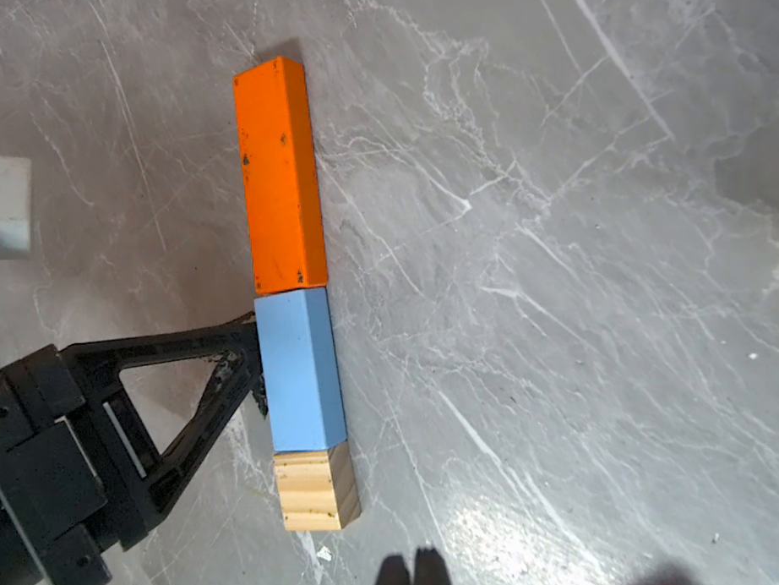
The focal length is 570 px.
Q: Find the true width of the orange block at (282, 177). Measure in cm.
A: 3 cm
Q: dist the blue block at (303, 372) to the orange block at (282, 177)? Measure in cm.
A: 7 cm
